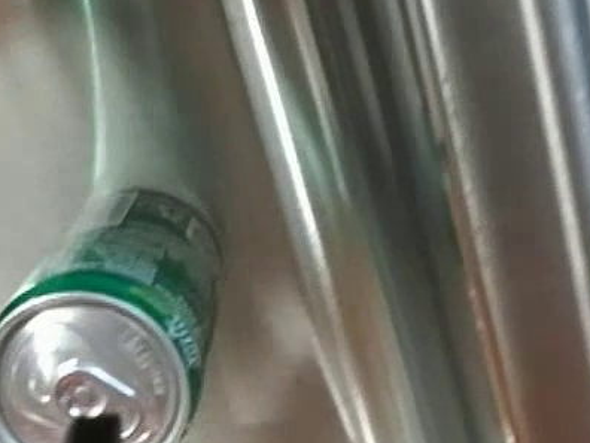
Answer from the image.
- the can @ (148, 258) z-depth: 280 mm
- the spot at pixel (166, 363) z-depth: 256 mm
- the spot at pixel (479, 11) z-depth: 230 mm
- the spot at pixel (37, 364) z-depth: 257 mm
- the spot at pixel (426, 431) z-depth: 339 mm
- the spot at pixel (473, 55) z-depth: 232 mm
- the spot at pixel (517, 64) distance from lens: 232 mm
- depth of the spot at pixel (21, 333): 254 mm
